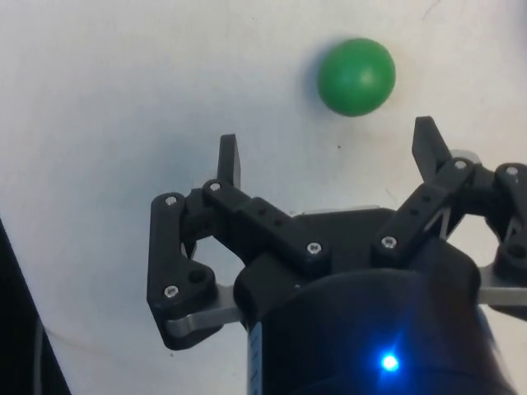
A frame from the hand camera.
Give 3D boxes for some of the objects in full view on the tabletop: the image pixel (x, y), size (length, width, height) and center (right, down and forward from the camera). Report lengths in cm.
- green ball: [357, 76], [4.1, 3.7, 4.0], [5.3, -7.4, 29.2] cm

